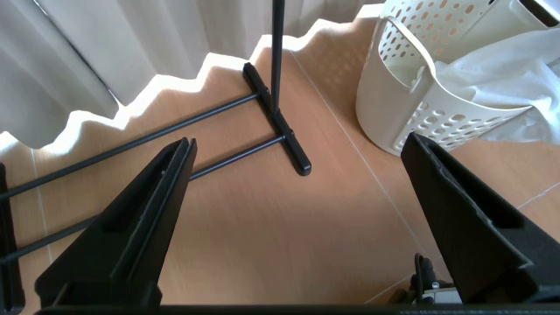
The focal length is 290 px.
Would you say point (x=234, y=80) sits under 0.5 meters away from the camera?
no

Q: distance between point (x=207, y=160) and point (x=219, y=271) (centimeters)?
29.5 centimeters

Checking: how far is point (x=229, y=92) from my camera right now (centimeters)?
89.7 centimeters

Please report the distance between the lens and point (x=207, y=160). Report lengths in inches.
31.5 inches

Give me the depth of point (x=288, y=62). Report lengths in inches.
38.0 inches

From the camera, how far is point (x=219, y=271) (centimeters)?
68.8 centimeters

